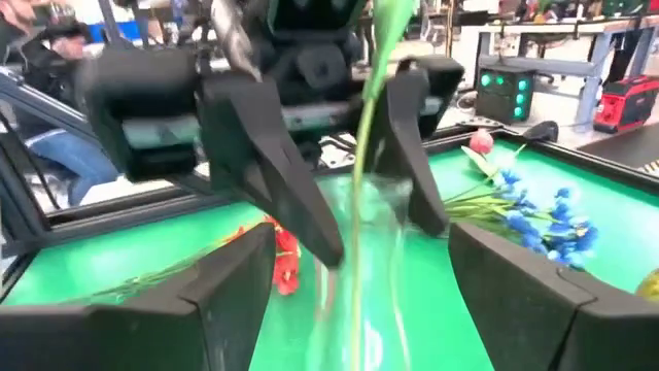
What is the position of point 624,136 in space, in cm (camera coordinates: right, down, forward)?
(230.2, -35.9, 255.0)

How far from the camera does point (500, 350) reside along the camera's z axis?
8.1 cm

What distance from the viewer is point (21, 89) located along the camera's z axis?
352 mm

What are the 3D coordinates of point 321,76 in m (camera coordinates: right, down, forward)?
(-0.003, -0.053, 0.165)

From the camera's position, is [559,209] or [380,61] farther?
[559,209]

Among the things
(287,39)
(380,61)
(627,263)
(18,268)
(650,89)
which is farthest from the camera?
(650,89)

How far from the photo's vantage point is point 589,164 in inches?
18.09

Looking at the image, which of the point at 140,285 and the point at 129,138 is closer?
the point at 129,138

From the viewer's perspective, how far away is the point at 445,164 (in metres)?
0.521

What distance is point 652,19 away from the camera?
2504mm

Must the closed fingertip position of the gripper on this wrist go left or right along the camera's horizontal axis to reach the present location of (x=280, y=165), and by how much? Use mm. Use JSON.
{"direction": "left", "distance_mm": 28}

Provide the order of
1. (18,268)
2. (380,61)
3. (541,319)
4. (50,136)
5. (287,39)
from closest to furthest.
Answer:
(541,319)
(380,61)
(287,39)
(18,268)
(50,136)

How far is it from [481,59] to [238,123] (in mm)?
3723

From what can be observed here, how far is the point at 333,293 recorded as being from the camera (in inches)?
5.35

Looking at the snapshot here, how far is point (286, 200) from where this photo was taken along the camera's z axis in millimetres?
124

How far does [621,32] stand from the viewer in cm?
244.7

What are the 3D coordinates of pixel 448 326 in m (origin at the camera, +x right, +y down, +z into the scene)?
(0.094, 0.112, 0.258)

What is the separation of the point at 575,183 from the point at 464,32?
3523 millimetres

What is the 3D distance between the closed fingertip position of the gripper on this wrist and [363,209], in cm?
2.3

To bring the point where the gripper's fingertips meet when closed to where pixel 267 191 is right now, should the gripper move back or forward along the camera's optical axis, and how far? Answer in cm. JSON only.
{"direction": "forward", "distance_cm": 2.4}

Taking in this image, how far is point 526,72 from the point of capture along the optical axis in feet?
9.214

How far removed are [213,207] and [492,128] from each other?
0.491 m

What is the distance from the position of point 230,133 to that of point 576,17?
3.484m

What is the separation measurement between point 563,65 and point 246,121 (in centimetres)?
334.2

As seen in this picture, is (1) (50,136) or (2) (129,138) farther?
(1) (50,136)

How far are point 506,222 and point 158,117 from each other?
0.315m

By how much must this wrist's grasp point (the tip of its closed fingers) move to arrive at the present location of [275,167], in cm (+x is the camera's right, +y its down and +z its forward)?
(-3.0, -2.4, 1.3)
